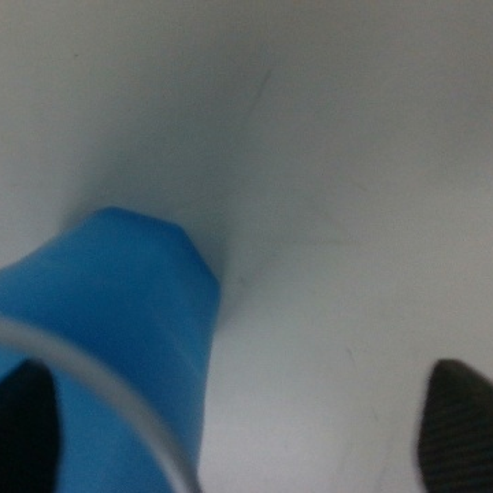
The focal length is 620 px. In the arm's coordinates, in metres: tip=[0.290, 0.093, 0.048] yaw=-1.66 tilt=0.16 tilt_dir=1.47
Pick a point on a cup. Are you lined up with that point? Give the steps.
Cup: at (96, 356)
Going straight down, the gripper lands at: (254, 320)
Gap right in the image ~ -0.026 m
Gap up in the image ~ 0.012 m, ignoring height (the point only appears below the landing spot because of the viewpoint)
Image right, in the arm's axes = (cos(yaw), sin(yaw)) = (cos(-1.66), sin(-1.66)) = (-0.089, -0.996)
Image up, in the arm's axes = (-sin(yaw), cos(yaw)) = (0.996, -0.089)
Move = gap right * image right + gap up * image up = -0.026 * (-0.089, -0.996) + 0.012 * (0.996, -0.089) = (0.014, 0.025) m
Goal = tip + move = (0.290, 0.093) + (0.014, 0.025) = (0.304, 0.118) m
Distance to move = sqrt(0.014**2 + 0.025**2) = 0.029 m
Lined up (within 0.02 m)? 0.029 >= 0.02, so no
